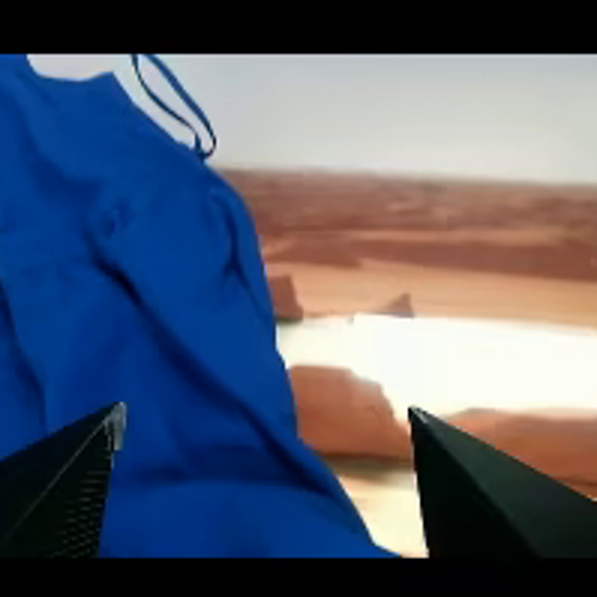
Of pixel column 343, row 88 and pixel column 328, row 301, the one nearer the lens is pixel column 328, row 301.
The distance separating pixel column 571, row 208 and pixel column 574, row 151 is roughly 49 mm.
Pixel column 571, row 208 has a depth from the camera of 511 mm.
Pixel column 439, row 91 and pixel column 502, row 100 are 48 mm apart.
Pixel column 568, row 142 appears at a camera distance of 534 mm.
Relative to the camera, pixel column 574, row 151 sits at a depth of 531 mm.
